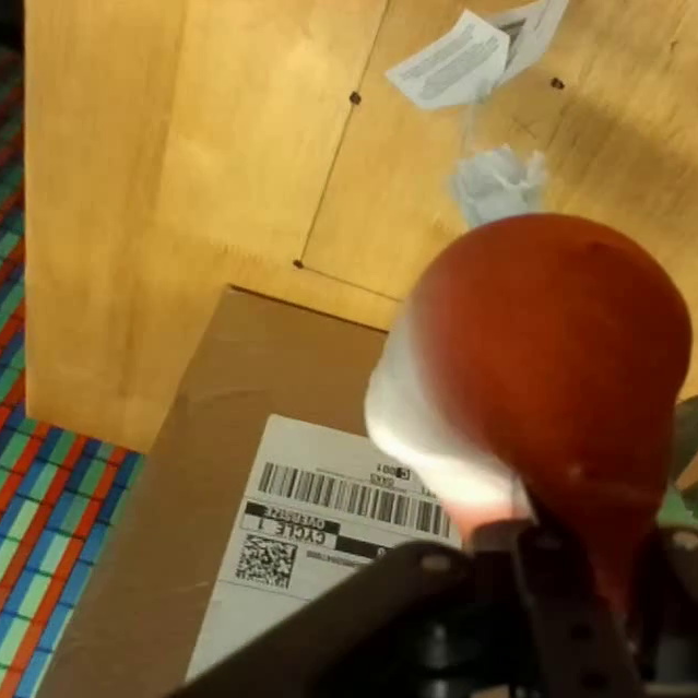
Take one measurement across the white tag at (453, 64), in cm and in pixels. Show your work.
Actual size ≈ 2.8 cm
Endpoints: (435, 42), (479, 97)
Size in pixels = √((479 - 435)² + (97 - 42)²) = 70 px
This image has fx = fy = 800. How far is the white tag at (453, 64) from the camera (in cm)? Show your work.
Distance from the camera = focal length · actual size / size in pixels = 800 · 2.8 / 70 = 32.0 cm
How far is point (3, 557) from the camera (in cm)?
73.3
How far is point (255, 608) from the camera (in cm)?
33.0
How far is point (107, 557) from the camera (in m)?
0.329
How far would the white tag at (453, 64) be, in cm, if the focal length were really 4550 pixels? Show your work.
Distance from the camera = focal length · actual size / size in pixels = 4550 · 2.8 / 70 = 182.0 cm
